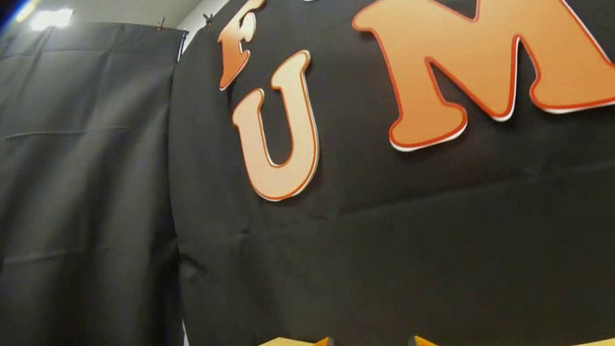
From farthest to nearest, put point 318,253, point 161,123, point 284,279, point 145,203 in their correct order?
point 161,123, point 145,203, point 284,279, point 318,253

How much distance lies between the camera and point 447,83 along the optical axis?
343mm

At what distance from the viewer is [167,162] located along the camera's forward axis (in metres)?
0.89

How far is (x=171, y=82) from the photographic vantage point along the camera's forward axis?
986 mm

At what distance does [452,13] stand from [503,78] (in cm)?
14.3

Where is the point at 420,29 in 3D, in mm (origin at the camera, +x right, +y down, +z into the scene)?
(150, -252, 364)

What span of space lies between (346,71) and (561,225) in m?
0.42

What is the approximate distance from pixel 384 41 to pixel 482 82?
0.580ft

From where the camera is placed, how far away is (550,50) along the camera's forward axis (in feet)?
0.77

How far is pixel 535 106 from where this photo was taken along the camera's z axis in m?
0.26

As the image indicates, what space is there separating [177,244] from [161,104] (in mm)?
547

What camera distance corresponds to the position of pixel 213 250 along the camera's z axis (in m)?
0.75

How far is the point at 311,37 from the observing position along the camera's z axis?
0.54 meters

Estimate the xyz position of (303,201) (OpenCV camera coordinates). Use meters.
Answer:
(-0.008, 0.060, 0.554)

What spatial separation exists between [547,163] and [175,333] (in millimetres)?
1008

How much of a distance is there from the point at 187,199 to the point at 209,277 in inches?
10.35

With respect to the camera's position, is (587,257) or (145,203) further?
(145,203)

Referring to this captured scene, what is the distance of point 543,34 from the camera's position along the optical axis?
0.777 ft

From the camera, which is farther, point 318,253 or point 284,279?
point 284,279

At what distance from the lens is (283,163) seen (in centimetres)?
59.3

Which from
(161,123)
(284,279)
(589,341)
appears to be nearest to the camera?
(589,341)

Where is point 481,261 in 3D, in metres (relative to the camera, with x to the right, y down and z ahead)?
(0.229, 0.130, 0.319)
